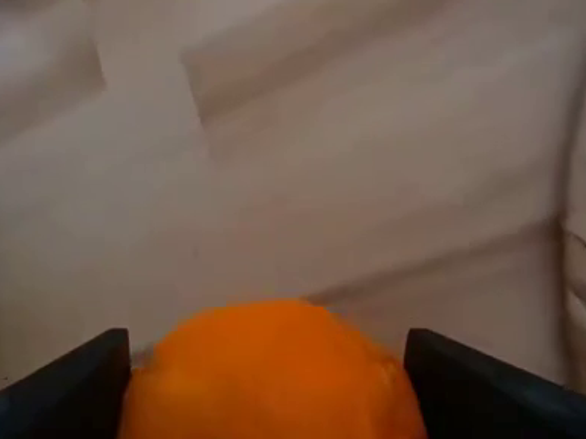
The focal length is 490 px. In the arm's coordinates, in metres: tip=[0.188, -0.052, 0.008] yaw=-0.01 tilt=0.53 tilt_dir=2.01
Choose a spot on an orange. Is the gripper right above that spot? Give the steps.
Orange: at (263, 416)
Where the gripper would land: (275, 354)
Offset right in the image: about 0.003 m
Offset up in the image: about -0.009 m
Image right, in the arm's axes = (cos(yaw), sin(yaw)) = (cos(-0.01), sin(-0.01)) = (1.000, -0.010)
Image up, in the arm's axes = (-sin(yaw), cos(yaw)) = (0.010, 1.000)
Move = offset right * image right + offset up * image up = 0.003 * (1.000, -0.010) + (-0.009) * (0.010, 1.000) = (0.003, -0.009) m
New position = tip + move = (0.188, -0.052) + (0.003, -0.009) = (0.191, -0.061) m
Distance to move = sqrt(0.003^2 + (-0.009)^2) = 0.009 m
Lined up (within 0.02 m)? 0.009 < 0.02, so yes
